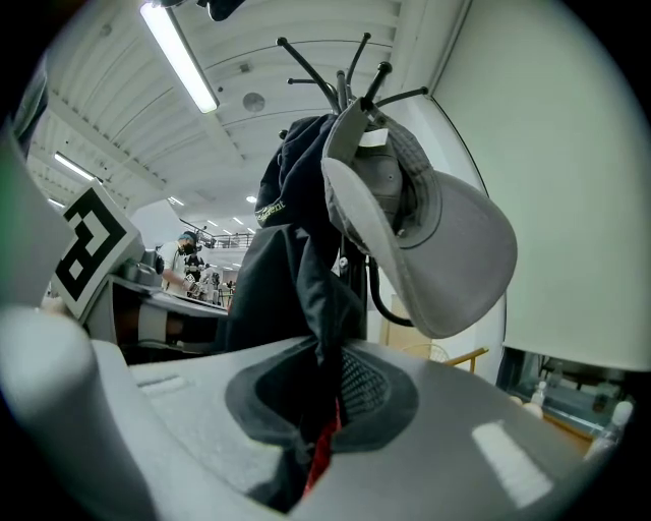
d(the grey cap located at (432,239), the point at (358,149)) (cm): 12.3
camera range to the grey cap located at (432,239) (cm): 11.7
depth reading for the point at (438,357) (cm): 68.1
camera depth of the point at (232,145) (cm): 157.7
depth of the point at (402,343) (cm): 109.2
foreground pick, the point at (415,261) vs the point at (424,173): point at (415,261)
the point at (232,145) distance from the point at (424,173) (cm): 244.6
range to the point at (229,143) (cm): 152.6
